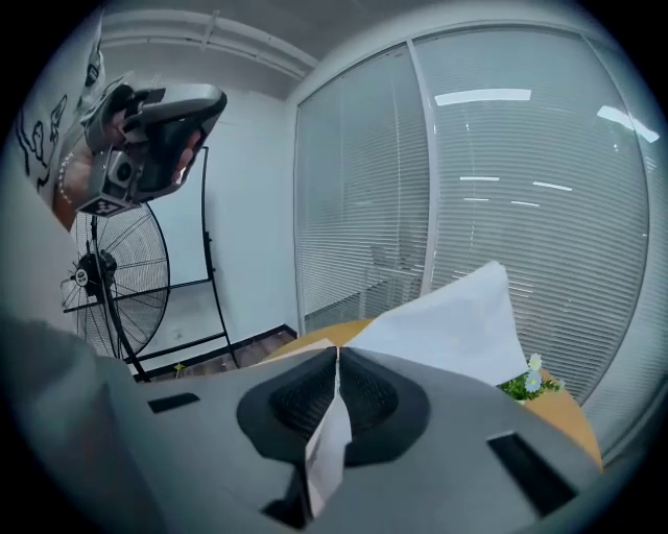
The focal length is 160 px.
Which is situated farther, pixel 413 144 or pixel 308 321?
pixel 308 321

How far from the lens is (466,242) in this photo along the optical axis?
2.001 ft

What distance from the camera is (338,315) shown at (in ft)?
3.940

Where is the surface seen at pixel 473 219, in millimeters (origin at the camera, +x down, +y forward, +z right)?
(-215, 569, 625)

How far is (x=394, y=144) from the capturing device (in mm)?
737

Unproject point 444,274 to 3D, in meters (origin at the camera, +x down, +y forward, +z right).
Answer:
(0.041, 0.702, 0.542)

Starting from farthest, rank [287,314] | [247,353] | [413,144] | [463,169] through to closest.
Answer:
[287,314] → [247,353] → [413,144] → [463,169]

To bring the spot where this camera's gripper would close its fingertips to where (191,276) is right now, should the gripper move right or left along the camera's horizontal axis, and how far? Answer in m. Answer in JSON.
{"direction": "left", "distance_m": 0.952}

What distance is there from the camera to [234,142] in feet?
3.394

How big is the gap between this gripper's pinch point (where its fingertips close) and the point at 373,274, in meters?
0.893

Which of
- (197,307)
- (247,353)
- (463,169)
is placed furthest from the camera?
(247,353)

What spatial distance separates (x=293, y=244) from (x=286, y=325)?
0.934m

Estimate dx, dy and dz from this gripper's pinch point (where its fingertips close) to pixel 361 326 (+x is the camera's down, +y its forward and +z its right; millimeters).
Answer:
(212, 554, 119)

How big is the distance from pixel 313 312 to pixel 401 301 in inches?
32.96

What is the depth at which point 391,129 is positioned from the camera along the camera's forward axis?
2.360 ft

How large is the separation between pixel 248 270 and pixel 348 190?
1093 millimetres

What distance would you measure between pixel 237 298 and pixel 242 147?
1383 millimetres

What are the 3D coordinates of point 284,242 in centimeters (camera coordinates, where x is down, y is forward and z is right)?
(-24.2, 152.2, -51.6)

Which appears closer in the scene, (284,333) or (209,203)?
(209,203)

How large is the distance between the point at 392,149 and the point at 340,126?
0.504 m

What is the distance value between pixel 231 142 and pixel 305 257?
1.258 metres

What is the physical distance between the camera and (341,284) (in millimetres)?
1161

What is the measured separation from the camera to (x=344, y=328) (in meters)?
0.652

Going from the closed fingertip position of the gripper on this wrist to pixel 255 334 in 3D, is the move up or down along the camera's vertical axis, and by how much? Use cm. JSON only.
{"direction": "down", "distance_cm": 64.9}

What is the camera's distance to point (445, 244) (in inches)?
26.72

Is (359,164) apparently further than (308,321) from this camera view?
No

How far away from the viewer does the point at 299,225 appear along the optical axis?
139.7 cm
